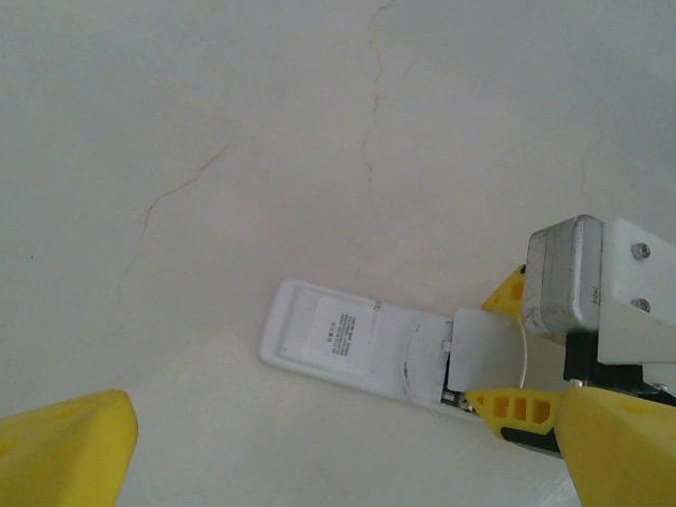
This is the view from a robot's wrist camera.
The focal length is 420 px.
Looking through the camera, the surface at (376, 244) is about 0.288 m away.
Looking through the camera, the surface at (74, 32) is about 0.337 m away.
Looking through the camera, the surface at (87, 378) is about 0.252 m away.
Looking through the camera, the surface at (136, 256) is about 0.278 m away.
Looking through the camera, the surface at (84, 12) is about 0.344 m away.
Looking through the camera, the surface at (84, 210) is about 0.287 m away.
